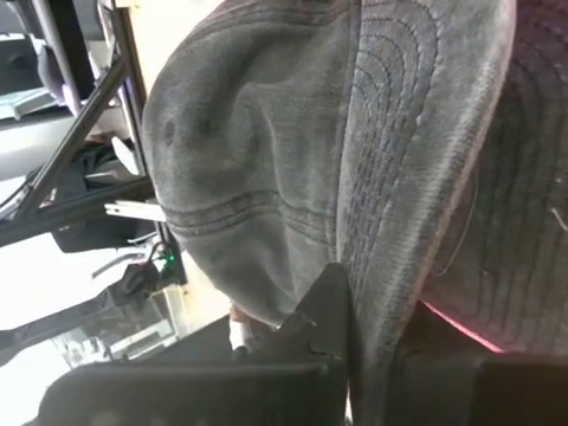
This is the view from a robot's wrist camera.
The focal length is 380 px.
distance the stitched brim at (413, 178) to the surface at (339, 329): 35 mm
depth margin the surface at (84, 245) over the surface at (342, 321): 1845 mm
distance camera to the stitched brim at (413, 178): 80 mm
distance camera to the surface at (387, 388): 71 mm
the surface at (411, 233) camera range: 77 mm
depth reading for the surface at (339, 329): 67 mm
the surface at (342, 321) distance from the surface at (411, 233): 23 mm
